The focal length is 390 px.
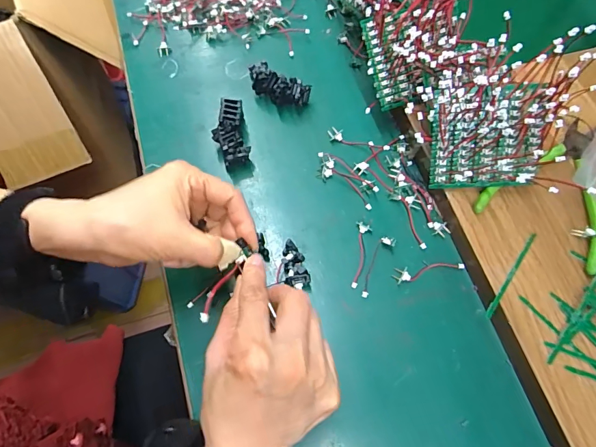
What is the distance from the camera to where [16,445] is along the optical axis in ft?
0.74

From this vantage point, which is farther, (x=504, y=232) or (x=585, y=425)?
(x=504, y=232)

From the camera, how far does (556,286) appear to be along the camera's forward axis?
31.3cm

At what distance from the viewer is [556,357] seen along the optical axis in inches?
11.47

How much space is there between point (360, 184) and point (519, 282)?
0.16m

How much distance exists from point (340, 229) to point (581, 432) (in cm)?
22.9

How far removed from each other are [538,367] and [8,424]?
0.35 meters

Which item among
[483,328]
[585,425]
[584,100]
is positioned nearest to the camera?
[585,425]

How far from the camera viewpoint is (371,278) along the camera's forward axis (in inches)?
13.40

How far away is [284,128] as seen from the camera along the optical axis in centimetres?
40.4

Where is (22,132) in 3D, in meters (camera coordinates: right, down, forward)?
(-0.335, -0.110, 0.476)

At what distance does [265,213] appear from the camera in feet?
1.20

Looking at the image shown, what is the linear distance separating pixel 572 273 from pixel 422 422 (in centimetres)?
17.0

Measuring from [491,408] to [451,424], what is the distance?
3.5 cm

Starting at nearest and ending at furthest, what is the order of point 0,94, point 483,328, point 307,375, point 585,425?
point 307,375, point 585,425, point 483,328, point 0,94

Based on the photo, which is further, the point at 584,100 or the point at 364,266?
the point at 584,100

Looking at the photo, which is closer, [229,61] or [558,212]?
[558,212]

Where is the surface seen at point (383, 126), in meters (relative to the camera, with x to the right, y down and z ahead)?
(0.088, -0.100, 0.401)

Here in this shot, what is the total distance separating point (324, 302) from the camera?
0.33m

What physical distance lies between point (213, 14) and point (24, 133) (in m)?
0.27

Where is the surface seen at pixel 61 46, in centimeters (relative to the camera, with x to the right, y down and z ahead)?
(-33.5, -25.1, 55.3)

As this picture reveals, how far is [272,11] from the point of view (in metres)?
0.46

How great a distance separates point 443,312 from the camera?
331 millimetres
